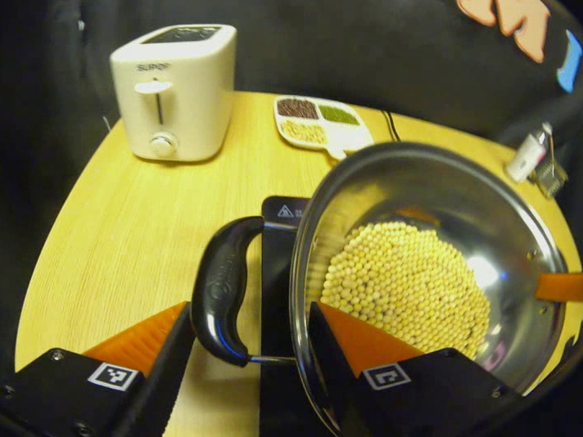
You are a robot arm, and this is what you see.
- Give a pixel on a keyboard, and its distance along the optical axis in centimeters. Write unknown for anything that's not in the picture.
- unknown
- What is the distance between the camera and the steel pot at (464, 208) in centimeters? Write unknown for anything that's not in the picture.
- 21.8 cm
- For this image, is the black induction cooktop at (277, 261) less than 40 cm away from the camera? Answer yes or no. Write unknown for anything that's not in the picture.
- yes
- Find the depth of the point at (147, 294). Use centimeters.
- 18.7 cm
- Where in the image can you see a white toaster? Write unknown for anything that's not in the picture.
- (173, 93)
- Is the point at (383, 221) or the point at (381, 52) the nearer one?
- the point at (383, 221)
